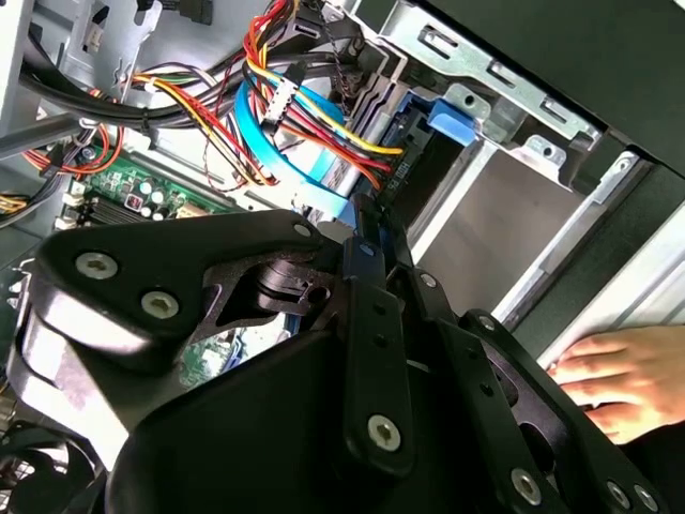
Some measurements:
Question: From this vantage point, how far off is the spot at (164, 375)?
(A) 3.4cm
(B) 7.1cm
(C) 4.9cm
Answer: B

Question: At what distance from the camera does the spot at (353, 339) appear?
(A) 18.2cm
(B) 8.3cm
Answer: B

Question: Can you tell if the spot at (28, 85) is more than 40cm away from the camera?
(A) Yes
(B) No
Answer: B

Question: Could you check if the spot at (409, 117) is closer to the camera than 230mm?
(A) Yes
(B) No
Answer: A

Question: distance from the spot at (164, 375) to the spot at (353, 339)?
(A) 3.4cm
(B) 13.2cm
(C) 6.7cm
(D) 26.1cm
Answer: A

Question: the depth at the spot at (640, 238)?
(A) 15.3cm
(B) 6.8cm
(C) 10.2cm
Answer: A

